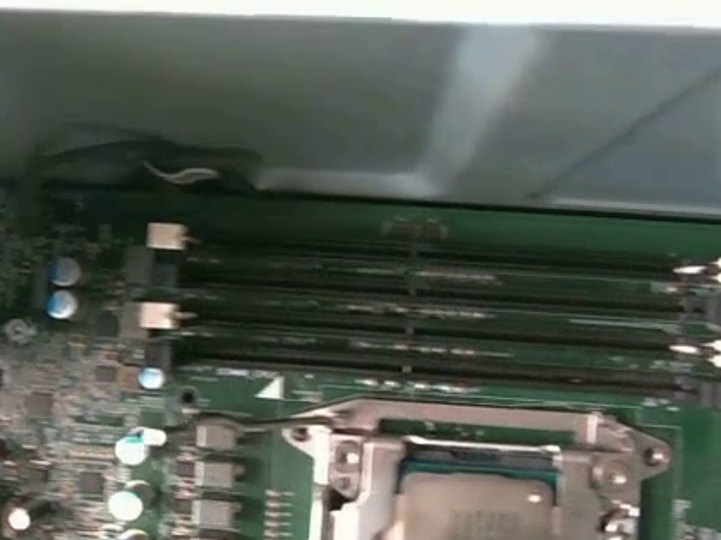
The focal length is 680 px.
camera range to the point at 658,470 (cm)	18.1
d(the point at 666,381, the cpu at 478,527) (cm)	6.3
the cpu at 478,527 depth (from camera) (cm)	17.5
